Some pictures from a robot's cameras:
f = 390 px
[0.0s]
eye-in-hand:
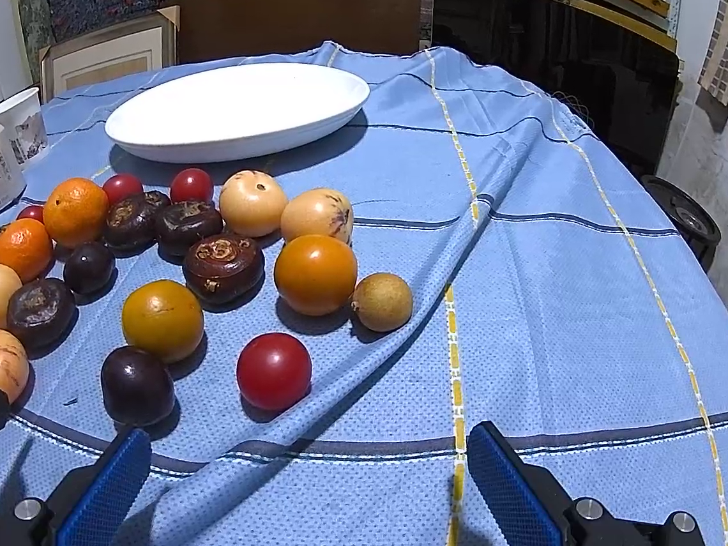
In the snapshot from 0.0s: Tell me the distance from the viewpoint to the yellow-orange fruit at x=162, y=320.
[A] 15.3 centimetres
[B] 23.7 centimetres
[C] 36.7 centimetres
[A]

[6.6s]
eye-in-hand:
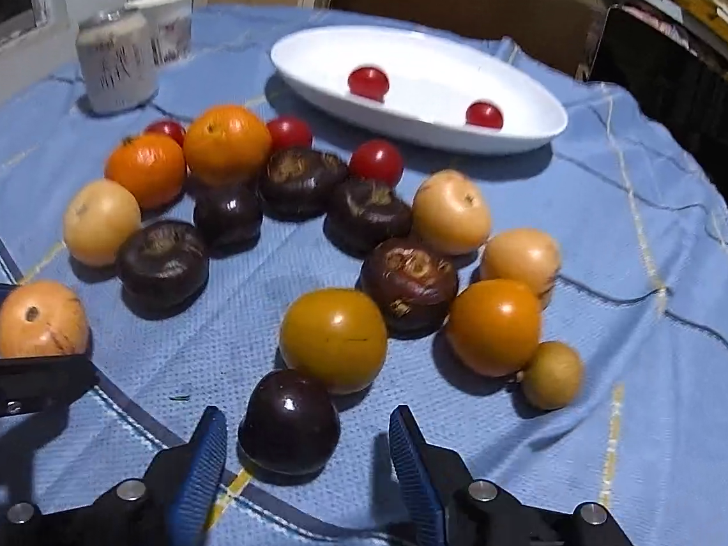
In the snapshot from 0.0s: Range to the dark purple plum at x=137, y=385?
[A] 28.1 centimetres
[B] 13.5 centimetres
[B]

